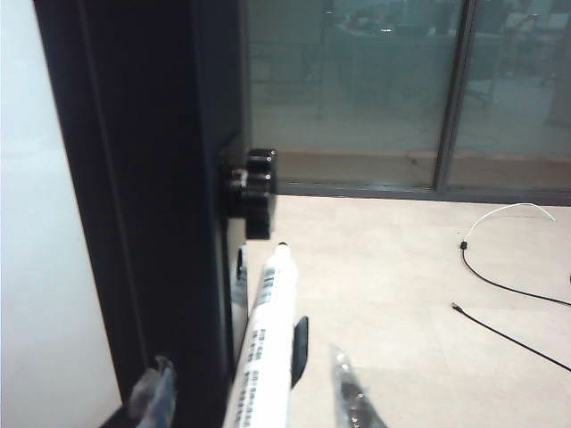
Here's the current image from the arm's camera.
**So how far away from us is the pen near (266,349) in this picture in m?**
That's 0.11m.

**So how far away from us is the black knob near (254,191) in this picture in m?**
That's 0.09m.

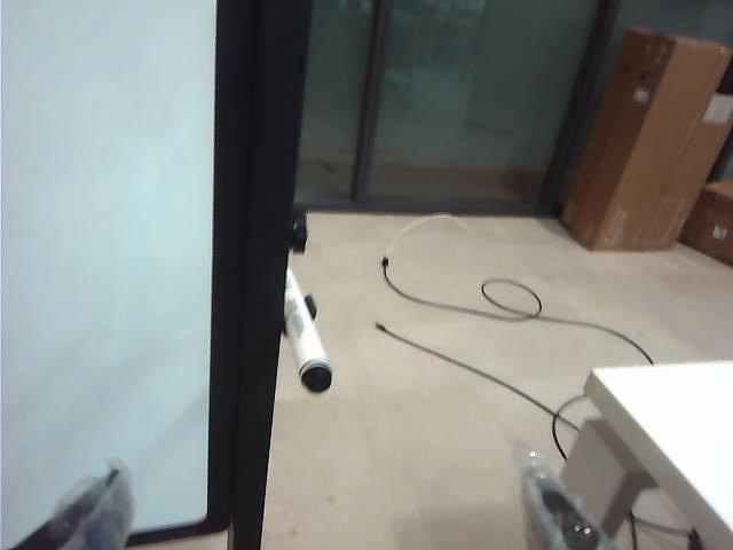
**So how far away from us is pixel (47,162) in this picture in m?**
That's 0.22m.

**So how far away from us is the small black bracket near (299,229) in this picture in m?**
That's 0.27m.

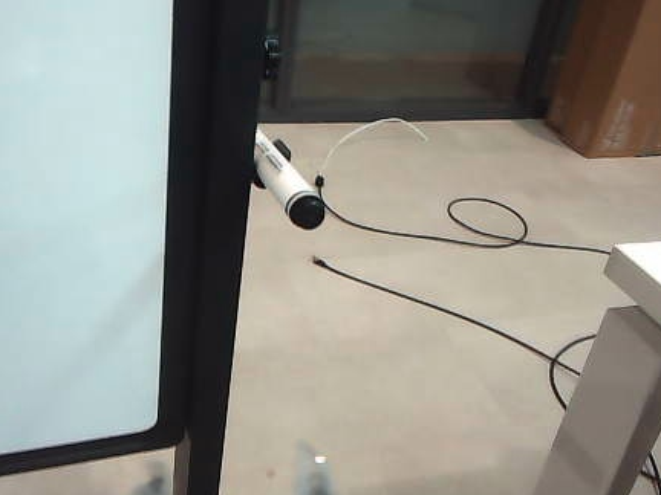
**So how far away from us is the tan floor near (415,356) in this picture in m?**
That's 1.52m.

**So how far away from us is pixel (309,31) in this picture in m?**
That's 2.41m.

